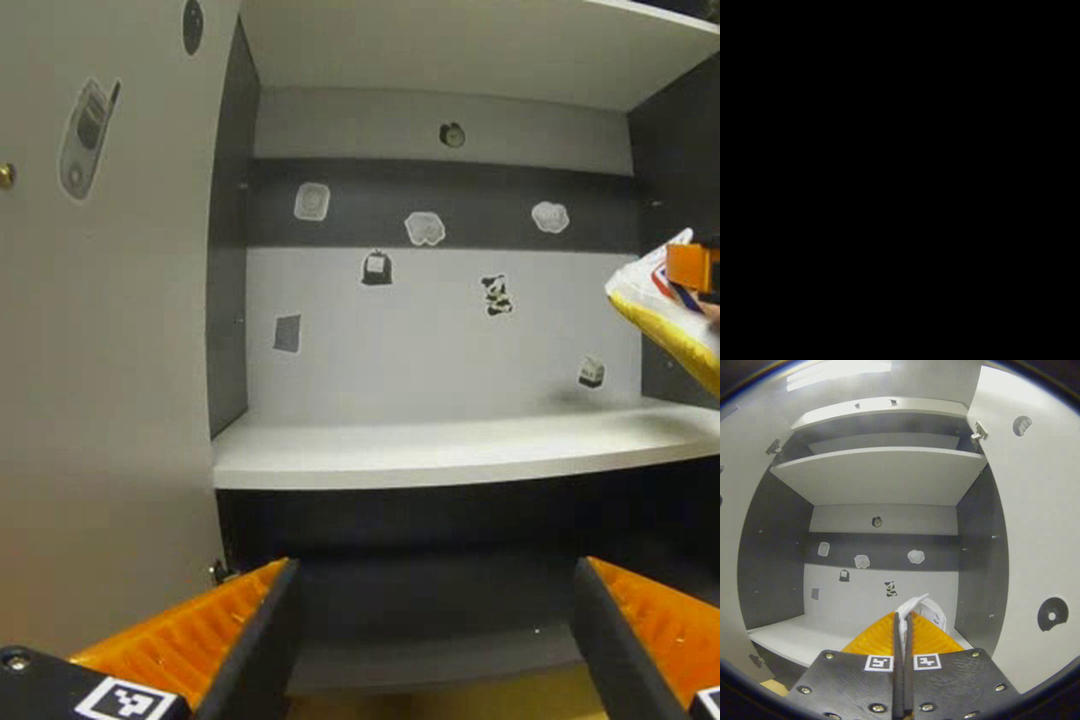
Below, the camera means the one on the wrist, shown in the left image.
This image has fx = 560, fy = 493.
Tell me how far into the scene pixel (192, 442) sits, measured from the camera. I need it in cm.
I'd say 32.4 cm.
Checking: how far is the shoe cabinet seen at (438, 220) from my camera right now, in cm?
It's about 65.2 cm away.
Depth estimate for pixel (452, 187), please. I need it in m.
Pixel (452, 187) sits about 0.648 m away.
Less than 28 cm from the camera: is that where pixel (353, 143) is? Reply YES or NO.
NO
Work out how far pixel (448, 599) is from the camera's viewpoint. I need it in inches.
It's 18.5 in away.
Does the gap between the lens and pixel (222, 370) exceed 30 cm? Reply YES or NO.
YES
